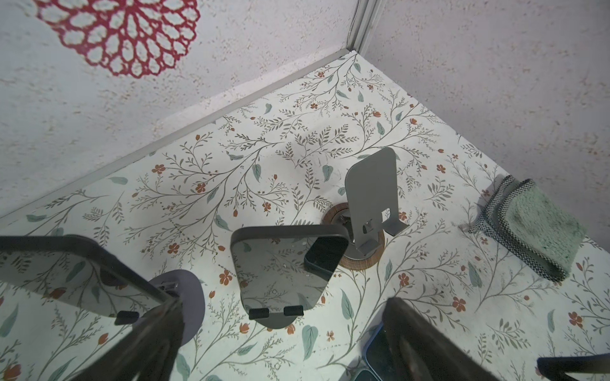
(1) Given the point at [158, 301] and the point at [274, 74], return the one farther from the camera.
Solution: point at [274, 74]
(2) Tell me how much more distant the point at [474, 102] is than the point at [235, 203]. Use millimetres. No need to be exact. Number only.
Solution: 111
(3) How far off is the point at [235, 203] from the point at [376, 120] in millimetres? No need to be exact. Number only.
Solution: 291
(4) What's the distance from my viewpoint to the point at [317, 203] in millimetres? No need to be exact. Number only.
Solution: 320
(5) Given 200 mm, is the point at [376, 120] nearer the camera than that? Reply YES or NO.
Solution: NO
